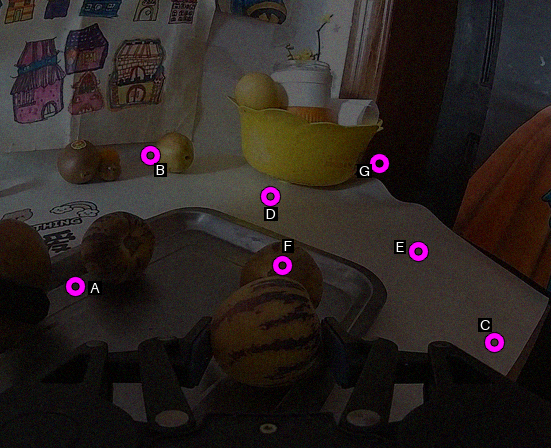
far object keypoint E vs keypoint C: keypoint E
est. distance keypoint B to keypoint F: 13.9 in
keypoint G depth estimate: 21.5 in
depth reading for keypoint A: 7.6 in
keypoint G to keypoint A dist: 19.7 in
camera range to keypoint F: 7.1 in
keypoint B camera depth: 17.8 in
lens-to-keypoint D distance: 15.4 in
